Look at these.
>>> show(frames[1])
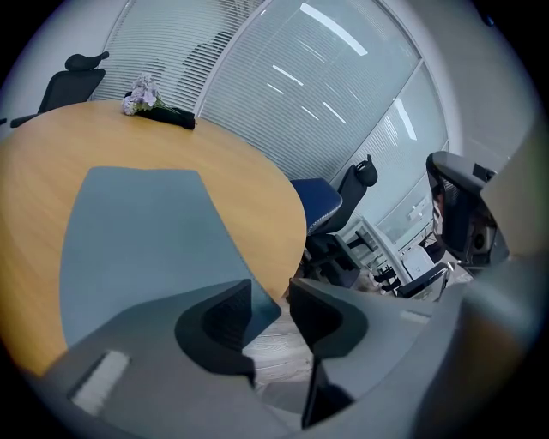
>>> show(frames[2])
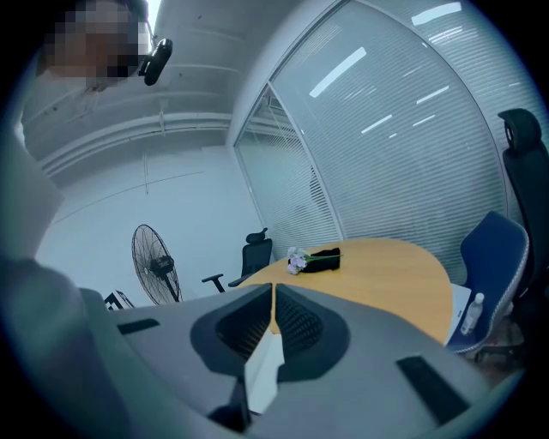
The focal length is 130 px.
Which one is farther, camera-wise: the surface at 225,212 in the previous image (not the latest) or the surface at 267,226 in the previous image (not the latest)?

The surface at 267,226 in the previous image (not the latest)

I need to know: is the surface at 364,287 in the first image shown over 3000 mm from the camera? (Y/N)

N

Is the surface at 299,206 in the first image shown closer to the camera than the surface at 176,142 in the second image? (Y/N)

Y

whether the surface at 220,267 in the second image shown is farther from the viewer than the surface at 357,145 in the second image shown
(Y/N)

Y

